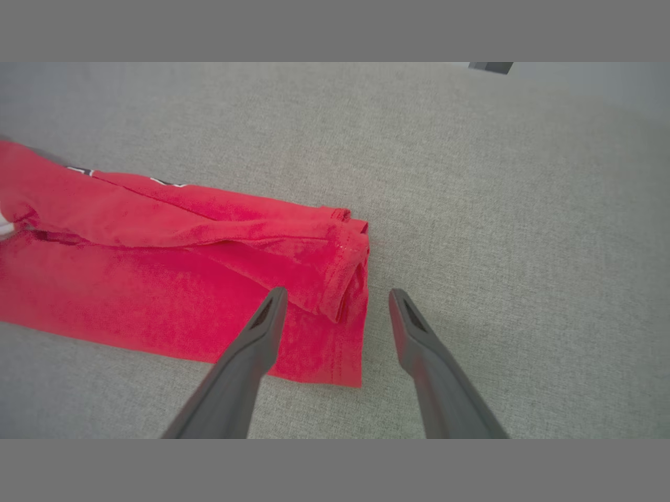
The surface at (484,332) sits 16.8 cm from the camera.
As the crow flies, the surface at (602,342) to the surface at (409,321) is 17.4 cm.
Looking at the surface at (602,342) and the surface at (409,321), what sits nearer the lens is the surface at (409,321).
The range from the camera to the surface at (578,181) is 20.8 cm.
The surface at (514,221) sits 19.4 cm from the camera.
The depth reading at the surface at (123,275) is 17.4 cm.
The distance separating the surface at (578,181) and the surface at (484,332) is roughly 15.9 cm.
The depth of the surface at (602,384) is 15.6 cm.
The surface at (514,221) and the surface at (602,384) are 12.1 cm apart.
